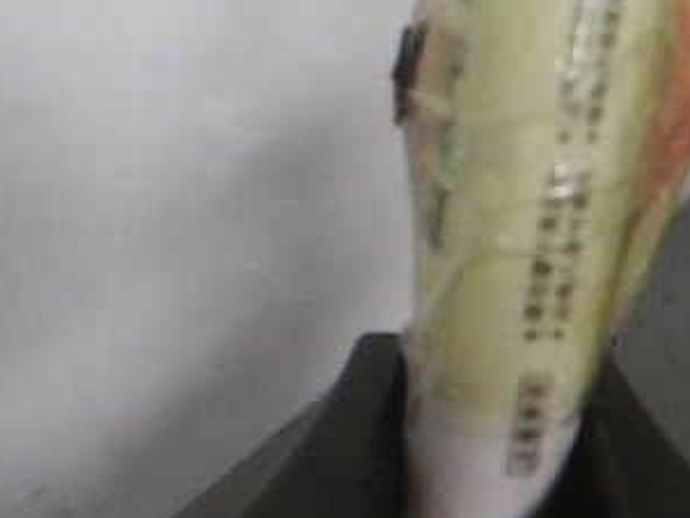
Question: What distance separates the surface at [434, 363] from the camera? Reply in plain English.
Answer: The depth is 9.6 centimetres.

Question: Could you estimate how much farther the surface at [244, 182] is from the camera than the surface at [516, 76]? Reply in plain English.
Answer: 10.5 centimetres behind.

Question: Which is closer: the surface at [670, 425], the surface at [193, 255]? Reply in plain English.
Answer: That would be the surface at [193, 255].

Question: Report the depth value at the surface at [287, 480]. Reply in plain English.
Answer: About 8.8 centimetres.

Question: How far off is the surface at [81, 331] from whoever took this picture? Reply in plain English.
Answer: Roughly 19.5 centimetres.

